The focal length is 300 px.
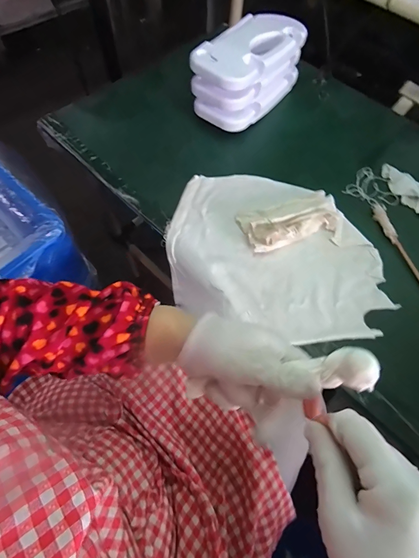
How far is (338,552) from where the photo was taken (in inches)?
6.91

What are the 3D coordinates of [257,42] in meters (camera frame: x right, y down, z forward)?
(0.093, -0.461, 0.587)

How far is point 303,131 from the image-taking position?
2.212 feet

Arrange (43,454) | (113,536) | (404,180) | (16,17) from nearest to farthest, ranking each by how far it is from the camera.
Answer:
1. (43,454)
2. (113,536)
3. (404,180)
4. (16,17)

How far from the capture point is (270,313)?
460 mm

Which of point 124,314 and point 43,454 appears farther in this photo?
point 124,314

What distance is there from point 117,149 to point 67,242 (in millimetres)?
209

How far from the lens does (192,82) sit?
1.974 feet

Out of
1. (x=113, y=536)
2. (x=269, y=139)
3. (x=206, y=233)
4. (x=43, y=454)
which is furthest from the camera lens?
(x=269, y=139)

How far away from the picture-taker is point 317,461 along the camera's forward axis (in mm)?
205

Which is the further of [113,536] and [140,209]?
[140,209]

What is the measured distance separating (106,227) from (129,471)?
825 mm

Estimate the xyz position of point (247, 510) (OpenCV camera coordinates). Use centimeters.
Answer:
(4.2, 26.2, 34.0)

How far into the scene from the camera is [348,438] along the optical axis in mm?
194

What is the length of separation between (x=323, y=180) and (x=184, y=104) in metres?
0.33

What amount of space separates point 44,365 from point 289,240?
15.74 inches

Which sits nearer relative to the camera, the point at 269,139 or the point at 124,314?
the point at 124,314

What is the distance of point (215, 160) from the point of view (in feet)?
2.13

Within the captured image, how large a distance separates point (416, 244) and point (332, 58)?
71.8cm

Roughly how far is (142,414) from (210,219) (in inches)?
13.06

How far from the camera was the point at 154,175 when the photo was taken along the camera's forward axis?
1.963 ft

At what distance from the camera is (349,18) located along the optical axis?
84.0 cm

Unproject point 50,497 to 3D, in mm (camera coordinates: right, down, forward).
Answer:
(-93, 128, 177)
